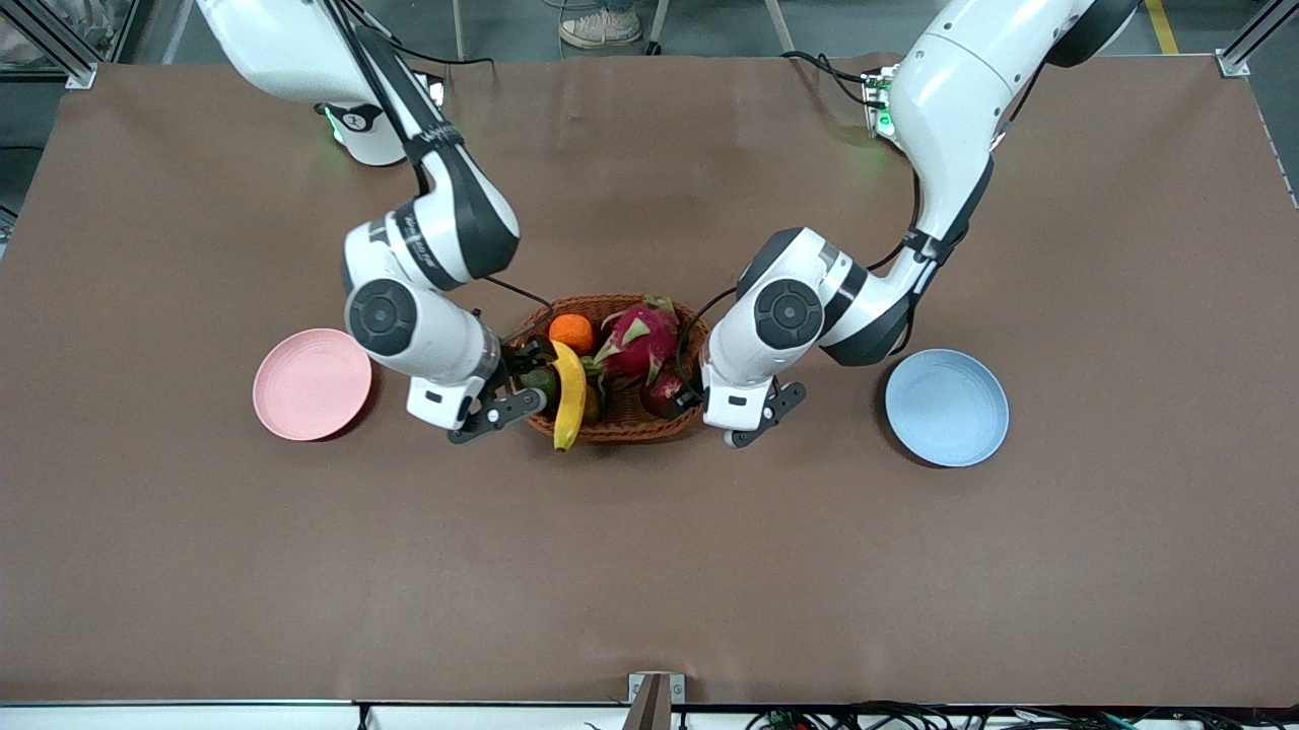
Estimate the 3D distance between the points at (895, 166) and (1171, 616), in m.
0.85
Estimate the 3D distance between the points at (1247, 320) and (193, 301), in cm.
184.9
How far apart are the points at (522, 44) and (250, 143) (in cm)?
140.0
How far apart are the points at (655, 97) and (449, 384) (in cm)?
85.4
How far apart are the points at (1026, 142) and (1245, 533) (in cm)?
76.1
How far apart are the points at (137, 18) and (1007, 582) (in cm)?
331.1
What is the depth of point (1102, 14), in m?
0.65
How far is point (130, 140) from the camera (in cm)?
132.1
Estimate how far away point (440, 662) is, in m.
0.98
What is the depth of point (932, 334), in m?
1.16
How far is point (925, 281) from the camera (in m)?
0.69
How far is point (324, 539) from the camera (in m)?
1.05
